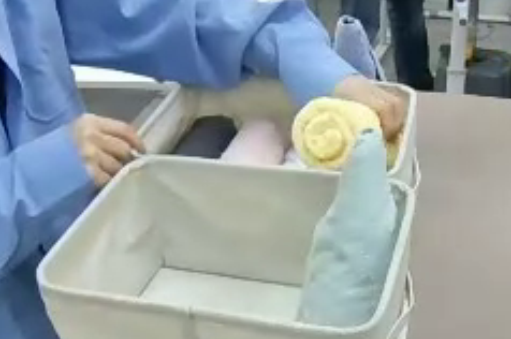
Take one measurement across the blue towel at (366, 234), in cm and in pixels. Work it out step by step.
Real size: about 6.5 cm
Endpoints: (321, 223), (396, 241)
Size in the image = sqrt((396 - 321)^2 + (241 - 223)^2) = 77 px
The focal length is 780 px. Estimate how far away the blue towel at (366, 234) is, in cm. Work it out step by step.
Distance = focal length * real size / size in the image = 780 * 6.5 / 77 = 65.8 cm
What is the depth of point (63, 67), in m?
0.77
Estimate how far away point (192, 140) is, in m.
0.89
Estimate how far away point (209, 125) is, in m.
0.92
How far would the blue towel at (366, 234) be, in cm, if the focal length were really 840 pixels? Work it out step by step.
Distance = focal length * real size / size in the image = 840 * 6.5 / 77 = 70.9 cm
